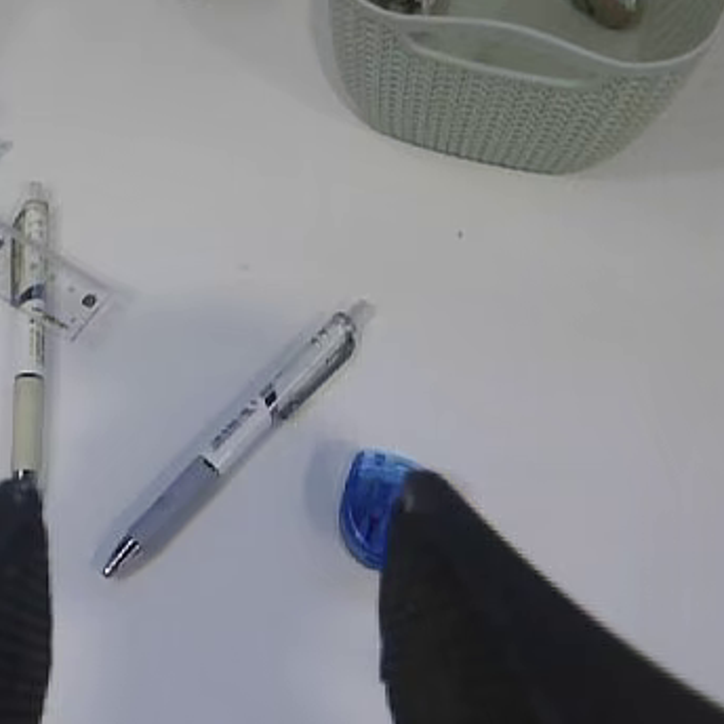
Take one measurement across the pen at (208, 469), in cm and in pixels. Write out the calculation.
Actual size ≈ 15.1 cm
Opposite edges: (104, 575), (367, 309)
Size in the image = sqrt((367 - 104)^2 + (575 - 309)^2) = 374 px
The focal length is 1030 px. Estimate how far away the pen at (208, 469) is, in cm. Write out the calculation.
Distance = focal length * actual size / size in the image = 1030 * 15.1 / 374 = 41.6 cm
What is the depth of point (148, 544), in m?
0.38
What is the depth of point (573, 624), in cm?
8.6
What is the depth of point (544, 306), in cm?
42.9
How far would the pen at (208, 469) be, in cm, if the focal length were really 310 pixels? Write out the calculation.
Distance = focal length * actual size / size in the image = 310 * 15.1 / 374 = 12.5 cm
